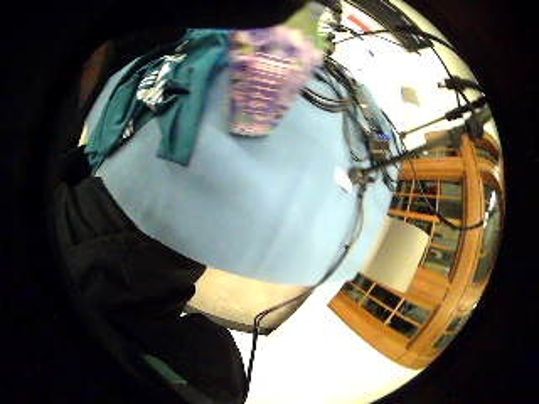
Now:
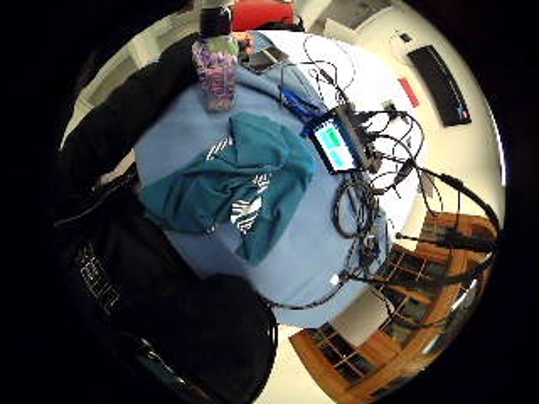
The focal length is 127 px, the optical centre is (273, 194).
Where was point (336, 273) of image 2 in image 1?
[340, 166]
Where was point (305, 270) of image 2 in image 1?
[278, 160]
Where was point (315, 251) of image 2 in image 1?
[282, 126]
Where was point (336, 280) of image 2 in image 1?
[345, 180]
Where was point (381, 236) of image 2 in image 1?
[379, 117]
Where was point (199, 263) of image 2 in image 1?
[120, 190]
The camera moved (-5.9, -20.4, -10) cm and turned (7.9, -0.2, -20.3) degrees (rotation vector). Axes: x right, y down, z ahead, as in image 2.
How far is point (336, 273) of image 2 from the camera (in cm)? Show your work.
Match in image 1: (340, 166)
Lens distortion: too large to triangulate
Estimated depth: about 31.3 cm
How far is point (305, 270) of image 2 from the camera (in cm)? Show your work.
Match in image 1: (278, 160)
Lens distortion: too large to triangulate
Estimated depth: about 27.9 cm
